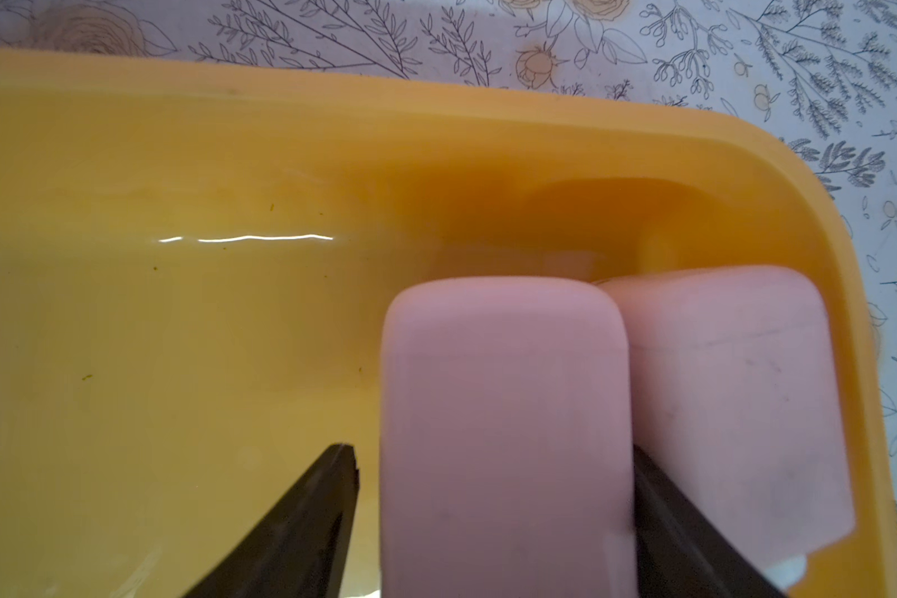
Should the TCP slide left or right to align with the yellow tray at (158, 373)? Reply in plain English.
Answer: Left for the yellow tray.
Find the left/right offset of the pale pink pencil sharpener at (504, 410) relative to the tips of the gripper. [centimeters] Reply in plain English.
Answer: About 0.5cm right.
After going 2cm forward, am I still short of the yellow tray? Answer yes or no.
Answer: Yes
Up or down, in the image from the gripper's camera, to point the fingers at the pale pink pencil sharpener at (504, 410)? Reply in plain English.
Answer: Camera frame says up.
